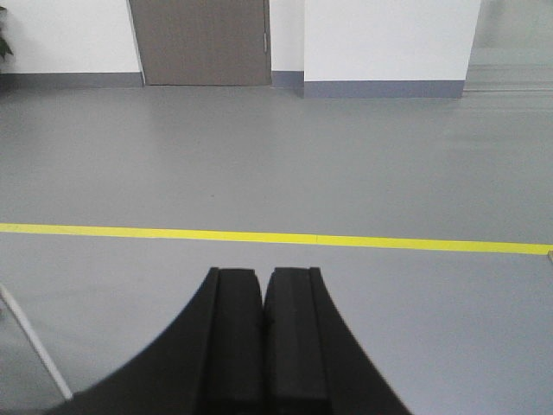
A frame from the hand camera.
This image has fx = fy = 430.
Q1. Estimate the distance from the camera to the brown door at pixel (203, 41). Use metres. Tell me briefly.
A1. 2.92 metres from the camera.

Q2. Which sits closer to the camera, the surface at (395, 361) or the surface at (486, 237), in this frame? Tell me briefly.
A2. Going with the surface at (395, 361).

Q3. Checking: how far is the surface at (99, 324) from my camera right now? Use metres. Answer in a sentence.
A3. I'd say 1.27 metres.

